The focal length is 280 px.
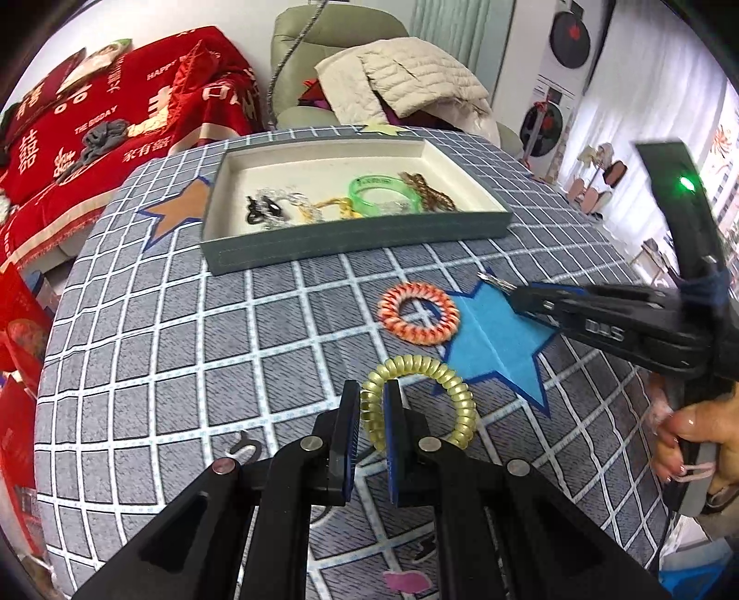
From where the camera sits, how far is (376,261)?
0.231 m

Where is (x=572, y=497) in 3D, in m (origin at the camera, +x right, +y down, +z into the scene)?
(0.133, 0.120, 0.124)

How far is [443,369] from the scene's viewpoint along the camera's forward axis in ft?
0.443

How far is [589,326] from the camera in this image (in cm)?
9.9

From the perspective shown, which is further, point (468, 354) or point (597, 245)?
point (597, 245)

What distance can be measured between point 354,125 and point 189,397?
0.529m

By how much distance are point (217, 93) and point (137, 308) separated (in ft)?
2.852

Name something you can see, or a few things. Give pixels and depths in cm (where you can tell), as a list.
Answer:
- yellow coil band (455,396)
- checked desk (184,369): 15.4 cm
- orange-and-white coil band (418,314)
- green bangle (383,196)
- tray (350,235): 21.8 cm

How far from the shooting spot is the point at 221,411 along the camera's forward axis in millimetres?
143

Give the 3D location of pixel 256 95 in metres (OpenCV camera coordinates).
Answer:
(-0.625, -1.185, 1.098)

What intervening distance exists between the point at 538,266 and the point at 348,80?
0.759 m

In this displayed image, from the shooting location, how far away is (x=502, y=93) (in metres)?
1.003

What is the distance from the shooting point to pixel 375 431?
0.395 ft

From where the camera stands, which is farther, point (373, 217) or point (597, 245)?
point (597, 245)

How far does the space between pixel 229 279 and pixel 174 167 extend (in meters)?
0.321

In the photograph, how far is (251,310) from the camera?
188mm

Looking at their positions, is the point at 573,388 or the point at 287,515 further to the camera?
the point at 573,388

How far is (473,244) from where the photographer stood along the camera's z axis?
26.4cm
